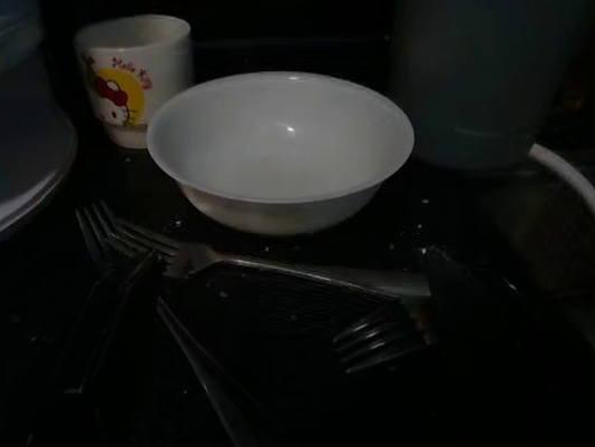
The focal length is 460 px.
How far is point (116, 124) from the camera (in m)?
0.331
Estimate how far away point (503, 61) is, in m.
0.271
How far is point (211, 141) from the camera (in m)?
0.306
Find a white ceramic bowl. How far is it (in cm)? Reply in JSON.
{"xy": [273, 152], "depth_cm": 31.6}
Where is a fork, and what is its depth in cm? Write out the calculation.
Position in the image: (186, 258)
Edges: (99, 231), (395, 298)
Span in the image = sqrt((395 - 99)^2 + (298 - 231)^2) = 303 px
True span: about 17.0 cm
Depth = focal length * true span / span in the image = 460 * 17.0 / 303 = 25.8 cm
